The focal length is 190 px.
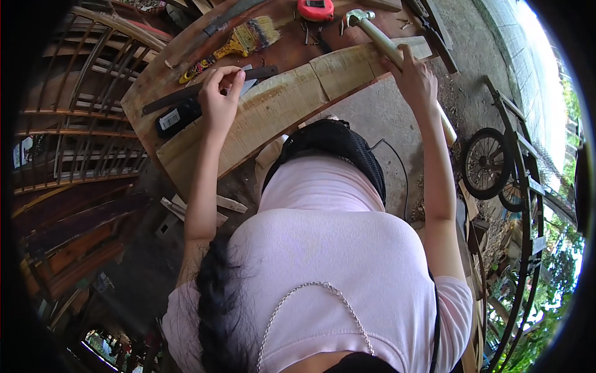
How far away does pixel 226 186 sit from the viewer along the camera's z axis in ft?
4.11

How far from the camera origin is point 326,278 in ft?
0.51

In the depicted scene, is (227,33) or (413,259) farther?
(227,33)

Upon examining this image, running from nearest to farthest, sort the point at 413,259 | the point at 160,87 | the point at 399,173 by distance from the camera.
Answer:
the point at 413,259 → the point at 160,87 → the point at 399,173

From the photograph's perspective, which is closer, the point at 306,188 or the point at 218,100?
the point at 218,100

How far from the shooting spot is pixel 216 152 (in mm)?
276

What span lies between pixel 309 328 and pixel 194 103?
0.37 meters

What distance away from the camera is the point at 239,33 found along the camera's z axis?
0.24 m

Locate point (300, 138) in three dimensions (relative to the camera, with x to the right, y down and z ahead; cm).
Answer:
(-0.2, -9.9, 36.1)

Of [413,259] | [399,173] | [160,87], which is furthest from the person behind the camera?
[399,173]

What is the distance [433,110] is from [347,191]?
0.667 feet

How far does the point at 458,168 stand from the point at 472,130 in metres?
0.41

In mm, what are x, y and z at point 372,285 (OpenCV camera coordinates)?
(64, 86, 145)

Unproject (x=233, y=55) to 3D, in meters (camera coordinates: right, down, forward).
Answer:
(-0.124, -0.247, 0.271)

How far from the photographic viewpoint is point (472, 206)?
1399mm

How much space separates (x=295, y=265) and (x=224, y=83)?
1.008 ft

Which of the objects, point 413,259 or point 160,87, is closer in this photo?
point 413,259

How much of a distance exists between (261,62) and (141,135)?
0.30 metres

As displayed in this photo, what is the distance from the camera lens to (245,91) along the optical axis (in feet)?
0.95

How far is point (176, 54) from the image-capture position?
0.23 m

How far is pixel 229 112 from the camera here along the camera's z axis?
257mm

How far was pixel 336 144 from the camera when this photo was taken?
1.219 feet

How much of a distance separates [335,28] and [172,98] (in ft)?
1.13
